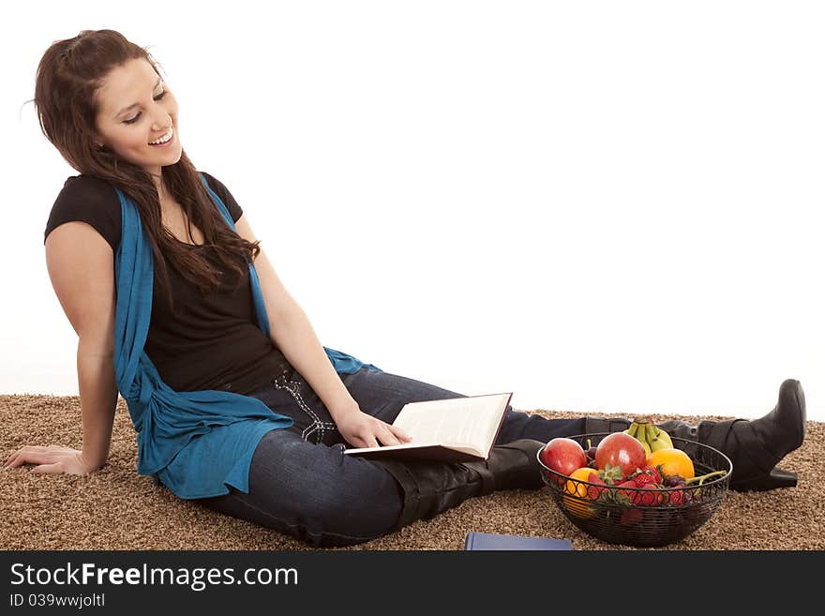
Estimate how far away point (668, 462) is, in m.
1.770
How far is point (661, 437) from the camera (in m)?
1.853
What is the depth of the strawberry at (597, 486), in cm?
172.5
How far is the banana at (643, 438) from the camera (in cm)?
184.6
